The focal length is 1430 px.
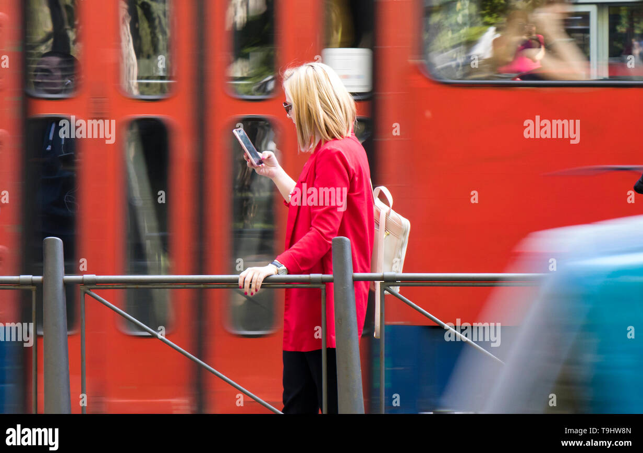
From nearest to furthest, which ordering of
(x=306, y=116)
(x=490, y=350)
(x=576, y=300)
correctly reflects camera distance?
(x=576, y=300) → (x=306, y=116) → (x=490, y=350)

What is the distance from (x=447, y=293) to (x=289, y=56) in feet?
5.30

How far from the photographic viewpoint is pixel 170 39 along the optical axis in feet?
26.4

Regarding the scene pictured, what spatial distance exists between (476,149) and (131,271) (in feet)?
6.77

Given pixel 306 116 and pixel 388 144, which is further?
pixel 388 144

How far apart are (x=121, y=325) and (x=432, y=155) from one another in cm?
202

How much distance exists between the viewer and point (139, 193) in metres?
8.07

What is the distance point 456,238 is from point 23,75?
2582mm

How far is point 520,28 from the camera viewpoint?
25.7 feet

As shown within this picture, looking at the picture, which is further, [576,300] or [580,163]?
[580,163]

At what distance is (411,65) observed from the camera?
7.92m

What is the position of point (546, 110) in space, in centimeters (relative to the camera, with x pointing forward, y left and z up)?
(788, -124, 64)

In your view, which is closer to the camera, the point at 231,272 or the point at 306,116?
the point at 306,116

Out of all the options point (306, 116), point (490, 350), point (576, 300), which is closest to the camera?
point (576, 300)

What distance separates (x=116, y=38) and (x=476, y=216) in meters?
2.26

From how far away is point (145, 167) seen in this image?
8083 millimetres

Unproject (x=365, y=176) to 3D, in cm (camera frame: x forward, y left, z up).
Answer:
(616, -19, 22)

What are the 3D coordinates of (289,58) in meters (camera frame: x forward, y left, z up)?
(8.09, 0.18, 0.96)

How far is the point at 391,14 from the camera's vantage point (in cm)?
795

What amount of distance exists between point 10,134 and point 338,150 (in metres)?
2.69

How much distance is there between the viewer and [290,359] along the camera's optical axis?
629cm

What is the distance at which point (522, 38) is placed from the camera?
25.7ft

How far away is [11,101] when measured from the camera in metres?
7.92
